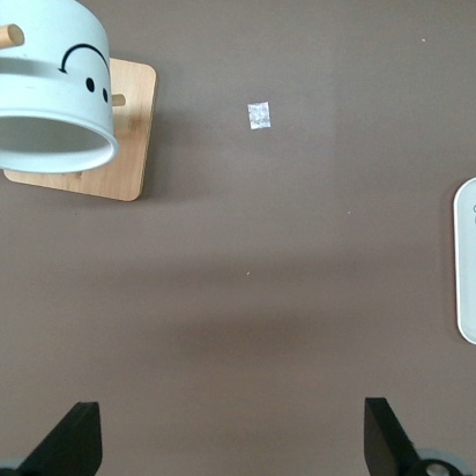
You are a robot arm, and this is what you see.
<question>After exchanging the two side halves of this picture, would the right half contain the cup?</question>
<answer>Yes.</answer>
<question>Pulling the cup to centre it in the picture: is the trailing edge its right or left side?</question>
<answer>Left.</answer>
